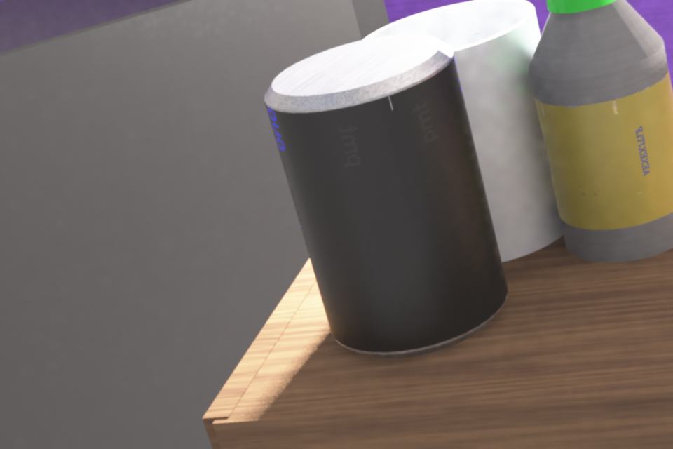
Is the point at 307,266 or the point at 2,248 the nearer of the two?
the point at 307,266

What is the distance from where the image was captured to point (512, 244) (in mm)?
579

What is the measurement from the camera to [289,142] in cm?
50.2

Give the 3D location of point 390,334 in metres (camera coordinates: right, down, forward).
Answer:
(0.021, 0.042, 0.517)

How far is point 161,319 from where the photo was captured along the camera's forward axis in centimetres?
210.1

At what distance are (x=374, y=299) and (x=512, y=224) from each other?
93 mm

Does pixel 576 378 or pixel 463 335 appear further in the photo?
pixel 463 335

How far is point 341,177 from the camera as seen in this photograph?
1.620ft

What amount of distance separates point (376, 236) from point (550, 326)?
3.05 inches

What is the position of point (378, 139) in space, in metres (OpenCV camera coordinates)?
(0.015, -0.030, 0.486)

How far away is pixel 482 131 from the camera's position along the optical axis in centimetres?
56.0

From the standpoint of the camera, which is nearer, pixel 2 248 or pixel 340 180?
pixel 340 180

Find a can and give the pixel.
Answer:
[389, 194]

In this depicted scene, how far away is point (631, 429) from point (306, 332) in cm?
15.6

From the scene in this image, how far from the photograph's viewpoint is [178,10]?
1.947m

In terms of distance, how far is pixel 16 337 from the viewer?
6.798ft

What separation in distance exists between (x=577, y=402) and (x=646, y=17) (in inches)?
126.20

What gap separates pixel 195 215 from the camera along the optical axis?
2054mm
